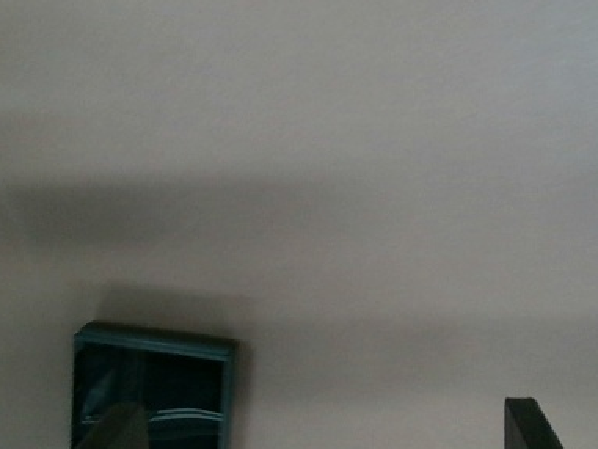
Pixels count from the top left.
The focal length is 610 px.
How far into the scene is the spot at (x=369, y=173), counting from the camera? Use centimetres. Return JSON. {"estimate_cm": 26.1}
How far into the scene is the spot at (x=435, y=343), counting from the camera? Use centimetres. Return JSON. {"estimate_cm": 26.7}
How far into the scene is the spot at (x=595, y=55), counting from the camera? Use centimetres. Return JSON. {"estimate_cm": 23.6}
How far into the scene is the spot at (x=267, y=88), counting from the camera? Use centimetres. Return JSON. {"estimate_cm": 26.3}
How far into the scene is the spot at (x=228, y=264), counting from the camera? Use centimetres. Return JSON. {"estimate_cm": 27.9}
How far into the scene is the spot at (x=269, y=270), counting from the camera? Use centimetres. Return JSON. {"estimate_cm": 27.6}
